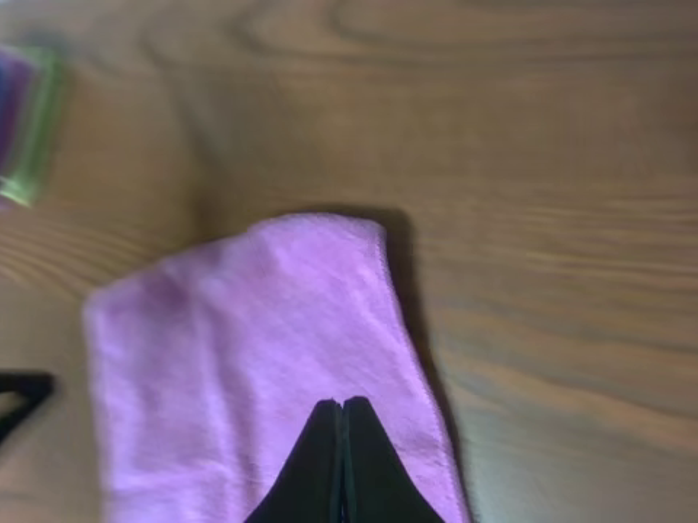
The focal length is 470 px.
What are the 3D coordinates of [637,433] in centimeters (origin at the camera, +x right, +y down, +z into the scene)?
(13.7, 8.2, 22.7)

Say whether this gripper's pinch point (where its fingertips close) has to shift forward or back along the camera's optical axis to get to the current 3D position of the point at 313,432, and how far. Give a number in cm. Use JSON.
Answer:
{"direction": "back", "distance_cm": 1.8}

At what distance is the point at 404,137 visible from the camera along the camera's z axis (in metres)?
0.300

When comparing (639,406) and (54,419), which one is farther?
(54,419)

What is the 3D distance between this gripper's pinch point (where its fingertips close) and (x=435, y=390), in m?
0.189

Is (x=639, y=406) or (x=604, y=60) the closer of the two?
(x=639, y=406)

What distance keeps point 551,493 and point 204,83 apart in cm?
37.6

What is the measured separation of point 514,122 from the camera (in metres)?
0.271

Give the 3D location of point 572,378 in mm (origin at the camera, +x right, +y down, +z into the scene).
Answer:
(113, 59, 242)

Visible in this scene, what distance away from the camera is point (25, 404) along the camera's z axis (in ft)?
0.960

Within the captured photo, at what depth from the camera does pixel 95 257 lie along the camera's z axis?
424 mm

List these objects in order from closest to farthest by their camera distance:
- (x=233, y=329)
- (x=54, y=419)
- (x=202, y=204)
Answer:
(x=233, y=329) < (x=202, y=204) < (x=54, y=419)

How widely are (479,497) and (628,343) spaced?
11.2 cm

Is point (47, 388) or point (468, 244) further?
point (47, 388)

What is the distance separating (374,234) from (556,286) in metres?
0.108

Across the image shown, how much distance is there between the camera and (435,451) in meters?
0.266

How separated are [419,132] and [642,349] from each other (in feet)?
0.557

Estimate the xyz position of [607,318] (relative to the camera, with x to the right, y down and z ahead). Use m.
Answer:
(0.129, 0.029, 0.239)

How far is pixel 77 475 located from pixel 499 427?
36.1 cm

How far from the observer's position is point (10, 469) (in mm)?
444

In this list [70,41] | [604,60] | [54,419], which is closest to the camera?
[604,60]

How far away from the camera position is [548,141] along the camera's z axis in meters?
0.261

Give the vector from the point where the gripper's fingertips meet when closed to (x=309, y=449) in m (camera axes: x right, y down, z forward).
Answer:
(-0.003, -0.006, -0.024)

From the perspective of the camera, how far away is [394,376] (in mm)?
283

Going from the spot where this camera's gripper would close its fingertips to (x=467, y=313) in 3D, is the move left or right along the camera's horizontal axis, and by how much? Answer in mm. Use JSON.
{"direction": "right", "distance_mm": 70}

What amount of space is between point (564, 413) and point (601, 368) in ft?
0.096

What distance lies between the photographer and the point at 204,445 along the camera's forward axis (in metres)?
0.341
